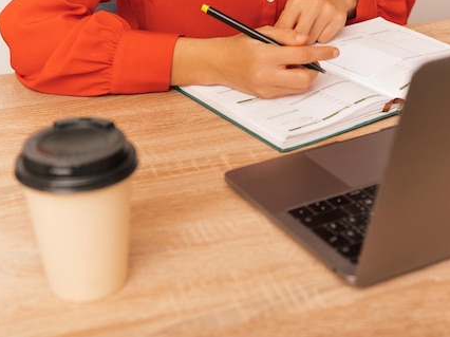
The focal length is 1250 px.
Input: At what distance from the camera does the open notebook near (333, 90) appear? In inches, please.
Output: Maybe 53.7 inches.
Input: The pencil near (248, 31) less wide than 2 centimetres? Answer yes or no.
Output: yes
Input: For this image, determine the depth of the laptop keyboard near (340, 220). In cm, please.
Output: 108.7 centimetres or so.
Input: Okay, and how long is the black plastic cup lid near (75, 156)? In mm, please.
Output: Around 91 millimetres, longest side.
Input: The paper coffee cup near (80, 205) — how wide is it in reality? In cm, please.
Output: I'd say 7.7 centimetres.
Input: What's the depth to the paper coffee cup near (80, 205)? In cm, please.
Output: 95.2 centimetres from the camera.
